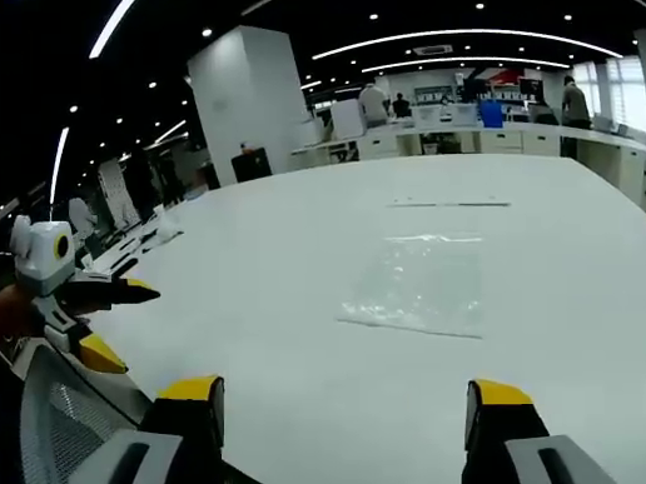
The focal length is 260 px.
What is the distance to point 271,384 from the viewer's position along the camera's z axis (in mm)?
246

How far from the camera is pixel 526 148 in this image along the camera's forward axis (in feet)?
5.370

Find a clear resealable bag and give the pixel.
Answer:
[420,284]

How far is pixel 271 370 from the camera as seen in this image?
10.35 inches

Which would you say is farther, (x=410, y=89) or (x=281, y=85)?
(x=410, y=89)

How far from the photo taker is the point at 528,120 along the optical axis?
7.052 ft

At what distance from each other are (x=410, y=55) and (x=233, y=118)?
4143mm

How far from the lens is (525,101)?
2.978m

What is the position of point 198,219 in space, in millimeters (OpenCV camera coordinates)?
(-511, -95, 998)

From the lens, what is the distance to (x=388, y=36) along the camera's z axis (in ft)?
11.897

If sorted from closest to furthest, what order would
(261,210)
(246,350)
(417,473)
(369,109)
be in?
(417,473), (246,350), (261,210), (369,109)

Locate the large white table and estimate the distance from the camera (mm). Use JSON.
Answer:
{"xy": [317, 348], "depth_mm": 279}

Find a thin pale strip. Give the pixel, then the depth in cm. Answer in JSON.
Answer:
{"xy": [448, 203], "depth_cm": 54.4}

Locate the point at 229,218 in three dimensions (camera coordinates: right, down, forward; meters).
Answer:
(-0.321, -0.083, 0.870)

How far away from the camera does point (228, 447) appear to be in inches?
7.14

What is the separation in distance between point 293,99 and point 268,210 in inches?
96.76

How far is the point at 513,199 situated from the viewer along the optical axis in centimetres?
48.9

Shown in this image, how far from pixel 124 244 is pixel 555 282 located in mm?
1587

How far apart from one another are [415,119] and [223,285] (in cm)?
219.2

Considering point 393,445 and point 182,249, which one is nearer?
point 393,445
